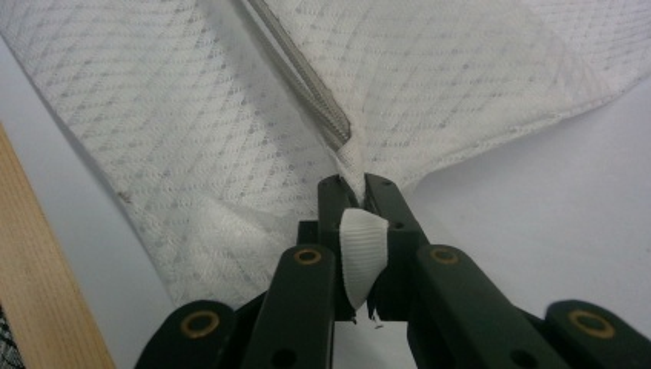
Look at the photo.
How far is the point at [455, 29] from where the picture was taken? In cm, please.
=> 16.0
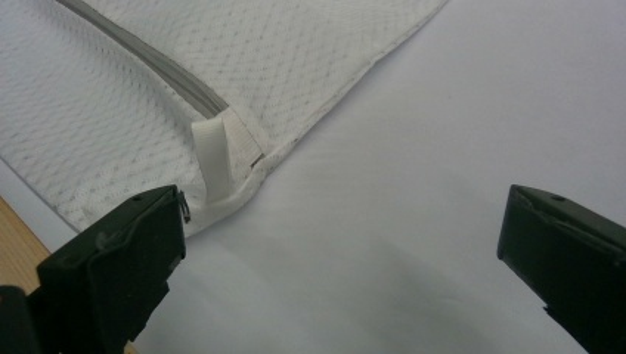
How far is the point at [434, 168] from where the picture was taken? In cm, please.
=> 15.8
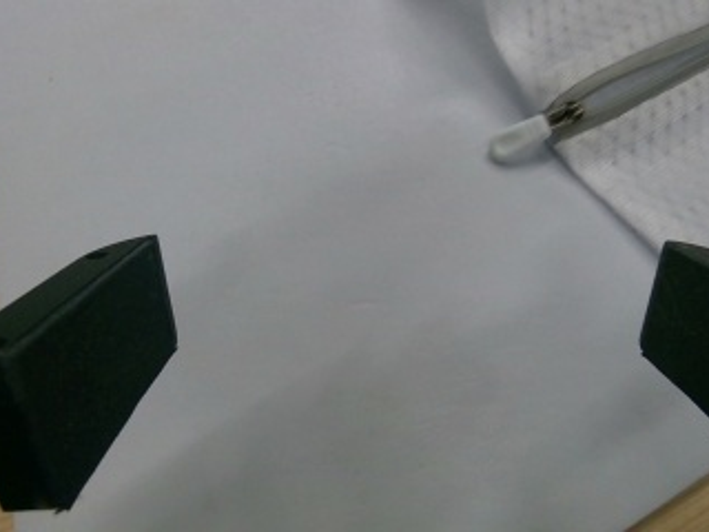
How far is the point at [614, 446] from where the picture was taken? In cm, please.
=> 12.0
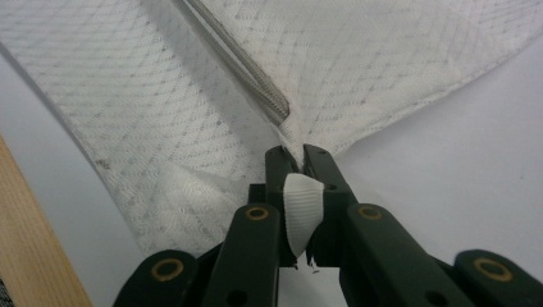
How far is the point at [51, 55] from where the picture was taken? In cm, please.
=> 14.6
